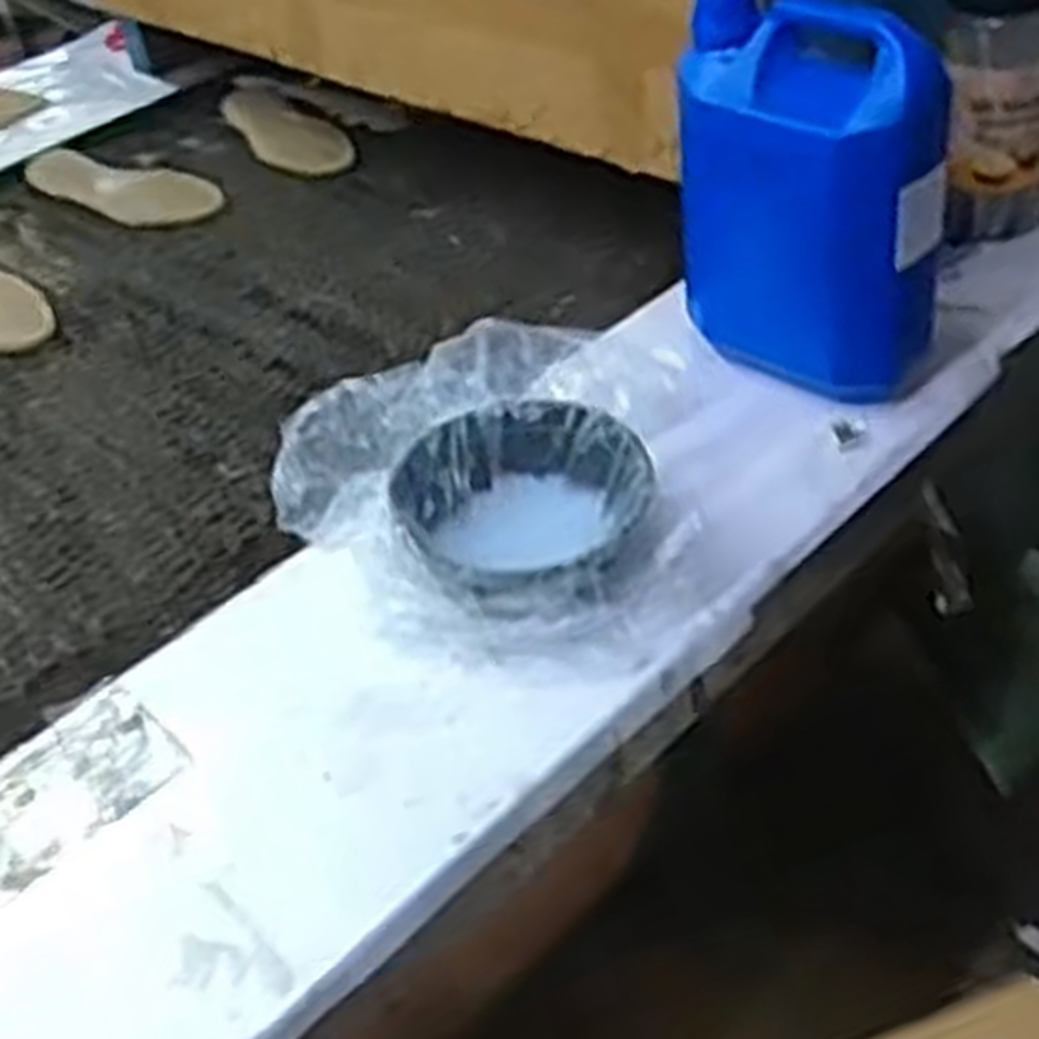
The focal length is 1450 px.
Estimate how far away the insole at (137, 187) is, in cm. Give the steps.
Edges: (25, 173), (224, 209)
True size ≈ 21.5 cm
Size in pixels = √((224 − 25)² + (209 − 173)²) = 202 px
Distance from the camera = focal length × true size ÷ size in pixels = 1450 × 21.5 ÷ 202 = 154.3 cm
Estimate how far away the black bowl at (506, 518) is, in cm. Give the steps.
Edges: (387, 505), (654, 505)
True size ≈ 17.4 cm
Size in pixels = 654 − 387 = 267 px
Distance from the camera = focal length × true size ÷ size in pixels = 1450 × 17.4 ÷ 267 = 94.5 cm
